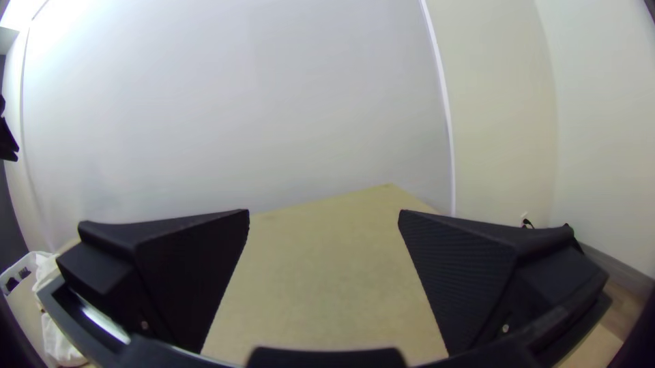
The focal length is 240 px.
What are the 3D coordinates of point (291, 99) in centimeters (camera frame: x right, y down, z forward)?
(-9.5, -14.8, 59.7)

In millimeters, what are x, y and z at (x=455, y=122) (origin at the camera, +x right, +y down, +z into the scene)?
(417, -111, 682)

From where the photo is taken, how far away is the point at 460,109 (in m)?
0.67

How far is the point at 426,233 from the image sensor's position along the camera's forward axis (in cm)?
8.0

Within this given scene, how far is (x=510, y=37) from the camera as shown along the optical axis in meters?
0.52

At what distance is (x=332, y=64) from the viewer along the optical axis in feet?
1.96

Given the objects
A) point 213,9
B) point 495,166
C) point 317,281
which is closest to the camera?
point 317,281

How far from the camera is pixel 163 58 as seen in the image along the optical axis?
0.51m

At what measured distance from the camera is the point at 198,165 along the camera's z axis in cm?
58.3

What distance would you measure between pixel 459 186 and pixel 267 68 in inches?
28.76

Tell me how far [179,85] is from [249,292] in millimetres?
556

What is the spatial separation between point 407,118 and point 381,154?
0.448 feet

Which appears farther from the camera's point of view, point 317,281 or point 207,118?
point 207,118

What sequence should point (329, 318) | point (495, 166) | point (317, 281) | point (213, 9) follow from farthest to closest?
point (495, 166)
point (213, 9)
point (317, 281)
point (329, 318)

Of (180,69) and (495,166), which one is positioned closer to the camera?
(180,69)

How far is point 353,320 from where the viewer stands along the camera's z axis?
199 mm

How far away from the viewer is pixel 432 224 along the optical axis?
76 millimetres

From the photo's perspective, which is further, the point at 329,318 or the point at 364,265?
the point at 364,265

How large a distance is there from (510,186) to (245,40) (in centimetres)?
99.2

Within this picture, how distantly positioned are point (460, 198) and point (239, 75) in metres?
0.82

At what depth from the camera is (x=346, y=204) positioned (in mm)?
506

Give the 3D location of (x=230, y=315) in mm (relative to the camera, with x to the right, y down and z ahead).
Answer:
(-119, 195, 219)

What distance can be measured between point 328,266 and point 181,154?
51.9 cm
